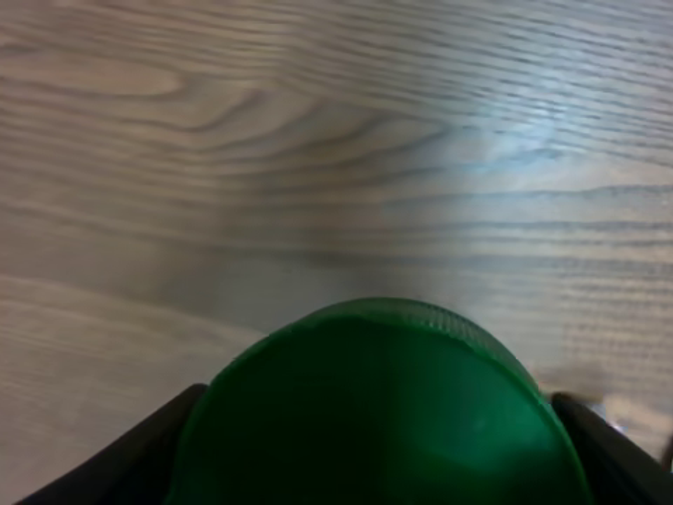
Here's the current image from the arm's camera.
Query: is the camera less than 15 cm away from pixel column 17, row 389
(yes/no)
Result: No.
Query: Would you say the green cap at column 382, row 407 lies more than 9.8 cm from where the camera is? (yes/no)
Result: No.
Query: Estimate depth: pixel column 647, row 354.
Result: 21.9 cm.
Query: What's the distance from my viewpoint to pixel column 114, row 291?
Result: 26.1 cm.
